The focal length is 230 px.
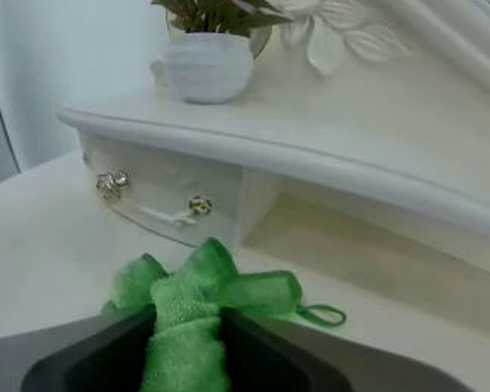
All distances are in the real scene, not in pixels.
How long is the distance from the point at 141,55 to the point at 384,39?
0.969 ft

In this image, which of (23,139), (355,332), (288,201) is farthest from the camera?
(23,139)

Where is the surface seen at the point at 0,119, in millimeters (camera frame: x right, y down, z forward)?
(-1145, -382, 684)

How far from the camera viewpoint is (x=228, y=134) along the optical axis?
0.340 feet

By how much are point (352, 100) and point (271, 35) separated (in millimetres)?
85

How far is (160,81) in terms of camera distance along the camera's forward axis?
23.9 centimetres

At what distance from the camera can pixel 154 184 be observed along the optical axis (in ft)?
0.460

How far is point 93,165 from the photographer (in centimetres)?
16.7

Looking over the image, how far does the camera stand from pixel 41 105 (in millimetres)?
461

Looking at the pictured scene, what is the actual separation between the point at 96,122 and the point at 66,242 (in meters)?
0.099

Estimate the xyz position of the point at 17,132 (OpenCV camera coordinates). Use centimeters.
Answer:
(-94.0, -27.5, 65.4)

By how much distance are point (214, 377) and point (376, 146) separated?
0.449 feet

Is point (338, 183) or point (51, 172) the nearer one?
point (338, 183)

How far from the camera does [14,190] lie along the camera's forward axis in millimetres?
185

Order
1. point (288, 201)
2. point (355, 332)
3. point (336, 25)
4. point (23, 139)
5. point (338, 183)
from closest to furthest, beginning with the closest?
point (338, 183), point (355, 332), point (336, 25), point (288, 201), point (23, 139)

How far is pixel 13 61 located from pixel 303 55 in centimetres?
89.7

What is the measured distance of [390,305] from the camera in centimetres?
14.0

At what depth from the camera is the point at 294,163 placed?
0.094 m

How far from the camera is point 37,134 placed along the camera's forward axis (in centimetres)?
55.2

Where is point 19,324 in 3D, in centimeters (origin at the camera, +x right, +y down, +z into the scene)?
(-12.7, 7.8, 8.3)

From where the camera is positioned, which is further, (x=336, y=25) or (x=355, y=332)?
(x=336, y=25)

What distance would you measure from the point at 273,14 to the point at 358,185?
0.429ft

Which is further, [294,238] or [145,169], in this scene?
[294,238]
